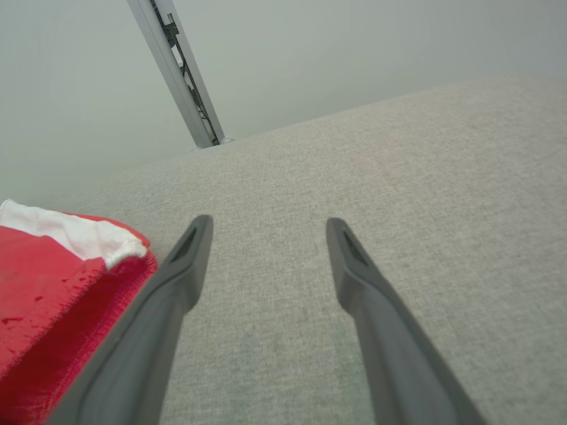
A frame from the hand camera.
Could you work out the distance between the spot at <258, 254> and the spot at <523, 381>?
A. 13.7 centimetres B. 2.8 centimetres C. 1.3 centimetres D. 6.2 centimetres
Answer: A
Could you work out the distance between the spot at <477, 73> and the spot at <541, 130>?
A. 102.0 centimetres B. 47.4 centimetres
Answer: B
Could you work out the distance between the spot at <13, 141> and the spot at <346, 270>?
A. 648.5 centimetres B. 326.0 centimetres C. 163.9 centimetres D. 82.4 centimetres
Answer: D
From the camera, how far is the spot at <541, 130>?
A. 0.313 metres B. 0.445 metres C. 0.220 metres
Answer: C
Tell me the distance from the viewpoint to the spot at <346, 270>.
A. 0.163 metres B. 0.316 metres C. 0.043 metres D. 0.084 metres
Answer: D
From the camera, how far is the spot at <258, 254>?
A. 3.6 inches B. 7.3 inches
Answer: B
